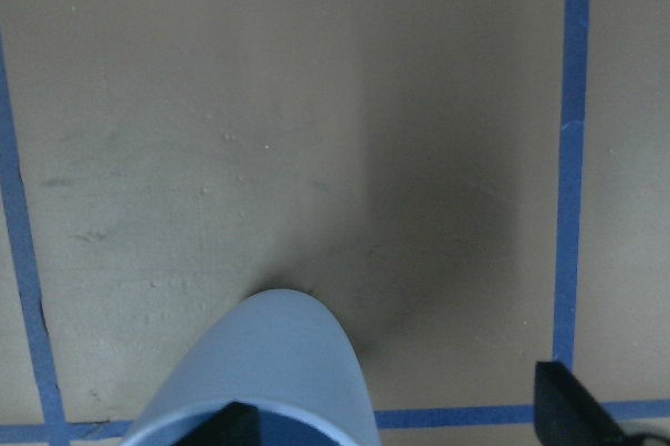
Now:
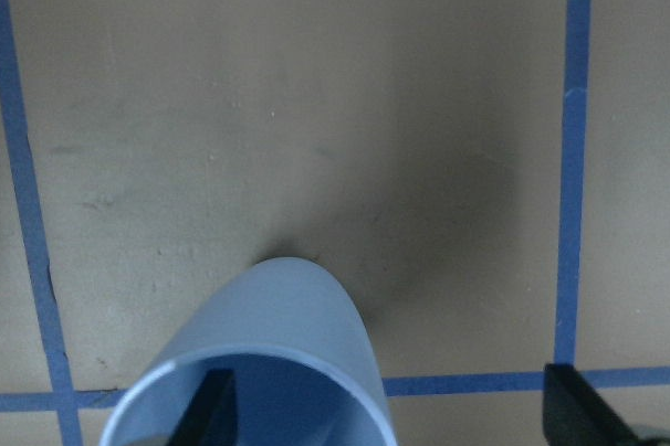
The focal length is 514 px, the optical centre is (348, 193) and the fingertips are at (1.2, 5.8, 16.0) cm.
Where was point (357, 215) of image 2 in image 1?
[352, 249]
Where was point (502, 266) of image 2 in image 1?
[499, 300]
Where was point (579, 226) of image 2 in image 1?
[576, 260]
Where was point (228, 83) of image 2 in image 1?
[221, 115]
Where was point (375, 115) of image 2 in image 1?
[369, 148]
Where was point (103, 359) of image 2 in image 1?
[95, 391]
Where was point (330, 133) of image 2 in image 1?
[323, 166]
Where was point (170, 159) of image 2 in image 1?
[164, 192]
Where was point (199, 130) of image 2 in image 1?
[193, 163]
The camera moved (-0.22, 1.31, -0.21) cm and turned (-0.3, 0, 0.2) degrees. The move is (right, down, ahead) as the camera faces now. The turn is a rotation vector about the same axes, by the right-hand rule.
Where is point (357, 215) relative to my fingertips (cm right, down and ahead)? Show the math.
Match in image 1: (352, 249)
Lens distortion: small
With the camera's turn undone = (352, 249) rotated by (0.3, 0, -0.2) degrees = (352, 246)
Shift in y = 246 − 215 = 31 px
Pixels from centre = 246 − 193 = 53 px
Depth = (focal length × move down − pixels from centre × move ahead) ÷ shift = (514 × 1.31 − 53 × (-0.21)) ÷ 31 = (673.34 − (-11.13)) ÷ 31 = 684.47 ÷ 31 = 22.1 cm
Right of the camera = (x − centre x) × depth ÷ focal length = (357 − 348) × 22.1 ÷ 514 = 0.4 cm
Down from the camera = (y − centre y) × depth ÷ focal length = (215 − 193) × 22.1 ÷ 514 = 0.9 cm
From the fingertips = (right, down, depth) − fingertips = (0.4, 0.9, 22.1) − (1.2, 5.8, 16.0) = (-0.8, -4.9, 6.1) cm
Is that point where the fingertips would close? no
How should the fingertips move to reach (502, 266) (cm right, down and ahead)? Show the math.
Match in image 1: (499, 300)
Lens distortion: small
With the camera's turn undone = (499, 300) rotated by (0.3, 0, -0.2) degrees = (499, 297)
Shift in y = 297 − 266 = 31 px
Pixels from centre = 297 − 193 = 104 px
Depth = (focal length × move down − pixels from centre × move ahead) ÷ shift = (514 × 1.31 − 104 × (-0.21)) ÷ 31 = (673.34 − (-21.84)) ÷ 31 = 695.18 ÷ 31 = 22.4 cm
Right of the camera = (x − centre x) × depth ÷ focal length = (502 − 348) × 22.4 ÷ 514 = 6.7 cm
Down from the camera = (y − centre y) × depth ÷ focal length = (266 − 193) × 22.4 ÷ 514 = 3.2 cm
From the fingertips = (right, down, depth) − fingertips = (6.7, 3.2, 22.4) − (1.2, 5.8, 16.0) = (5.5, -2.6, 6.4) cm
Is that point where the fingertips would close? no
